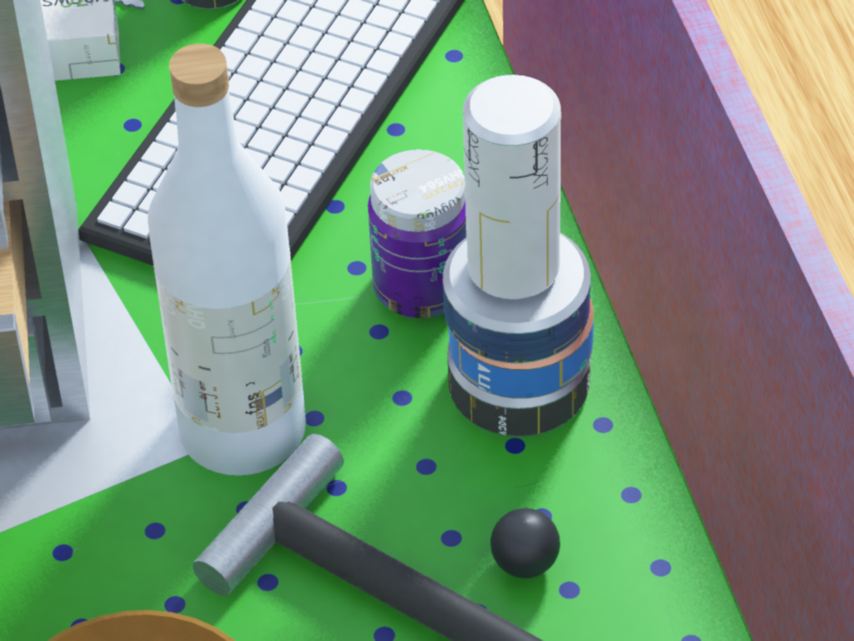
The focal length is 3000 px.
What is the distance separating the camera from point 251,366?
1697mm

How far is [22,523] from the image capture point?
175.0 centimetres

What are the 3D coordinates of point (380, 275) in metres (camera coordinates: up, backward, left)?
(0.028, -1.824, 0.028)

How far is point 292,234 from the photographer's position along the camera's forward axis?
187.3 centimetres

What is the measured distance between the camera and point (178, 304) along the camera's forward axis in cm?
166.4

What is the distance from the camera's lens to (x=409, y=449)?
1777 mm

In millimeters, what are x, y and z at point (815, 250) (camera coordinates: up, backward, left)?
(40, -1707, -221)

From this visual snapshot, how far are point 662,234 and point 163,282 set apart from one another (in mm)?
460

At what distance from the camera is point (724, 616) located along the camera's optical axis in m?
1.692

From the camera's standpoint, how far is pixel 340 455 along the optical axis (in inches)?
68.96

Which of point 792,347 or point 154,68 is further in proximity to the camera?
point 154,68

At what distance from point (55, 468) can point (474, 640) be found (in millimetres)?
285

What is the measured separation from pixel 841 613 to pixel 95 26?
0.619m

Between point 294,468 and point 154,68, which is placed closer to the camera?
point 294,468

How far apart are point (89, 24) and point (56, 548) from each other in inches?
15.70

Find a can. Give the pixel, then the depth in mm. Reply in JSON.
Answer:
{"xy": [512, 185], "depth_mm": 1635}

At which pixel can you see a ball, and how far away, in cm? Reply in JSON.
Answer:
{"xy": [524, 542], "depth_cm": 168.5}

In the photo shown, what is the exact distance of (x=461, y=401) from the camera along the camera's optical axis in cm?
177.9

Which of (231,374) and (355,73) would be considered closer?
(231,374)
